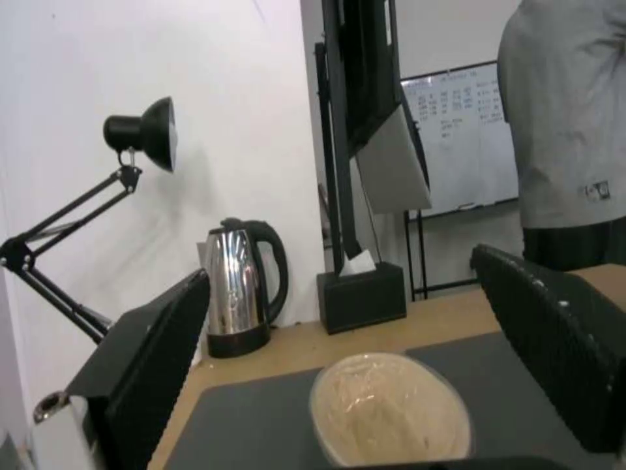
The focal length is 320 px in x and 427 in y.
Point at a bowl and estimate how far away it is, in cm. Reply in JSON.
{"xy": [392, 412], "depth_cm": 37.0}
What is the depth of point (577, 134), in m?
1.066
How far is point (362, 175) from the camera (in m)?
2.084
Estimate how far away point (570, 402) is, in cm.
8.1
